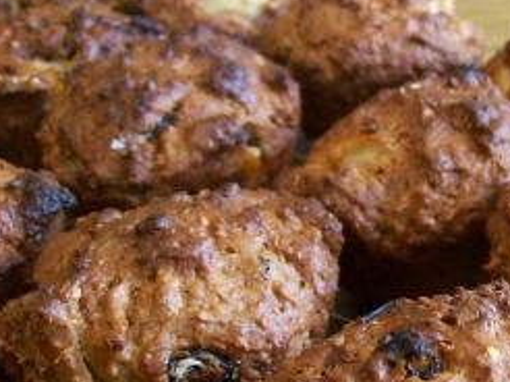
Query: Along whichever side is longest, how long is the cracked muffin top @ <171, 121>?
A) 6.5 centimeters B) 10.3 centimeters
Result: A)
Query: Looking at this photo, what's the depth of the cracked muffin top @ <171, 121>?
A) 21.5 centimeters B) 41.6 centimeters
Result: B)
